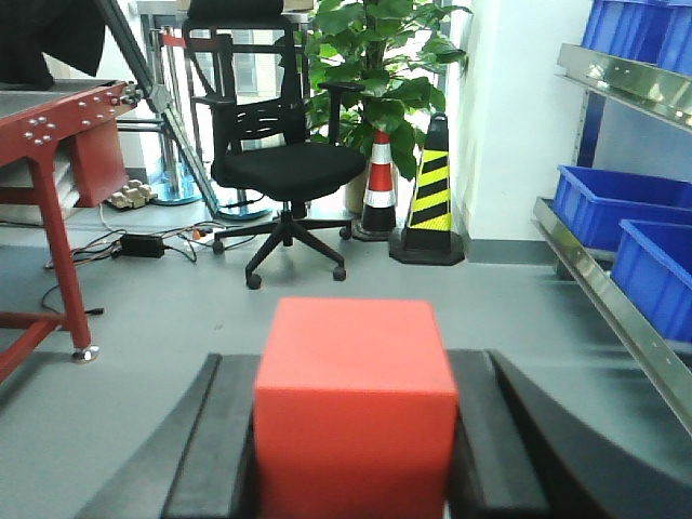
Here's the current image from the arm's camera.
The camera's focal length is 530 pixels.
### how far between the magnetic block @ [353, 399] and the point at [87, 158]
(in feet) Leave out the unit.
6.0

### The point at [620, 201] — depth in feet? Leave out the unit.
5.1

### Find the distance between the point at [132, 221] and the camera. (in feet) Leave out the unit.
9.0

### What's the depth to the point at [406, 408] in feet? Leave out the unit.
0.3

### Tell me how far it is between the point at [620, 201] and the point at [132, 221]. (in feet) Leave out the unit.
7.3

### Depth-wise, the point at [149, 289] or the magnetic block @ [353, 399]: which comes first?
magnetic block @ [353, 399]

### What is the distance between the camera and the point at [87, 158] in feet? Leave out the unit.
5.5

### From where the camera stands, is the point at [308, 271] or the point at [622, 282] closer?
point at [622, 282]

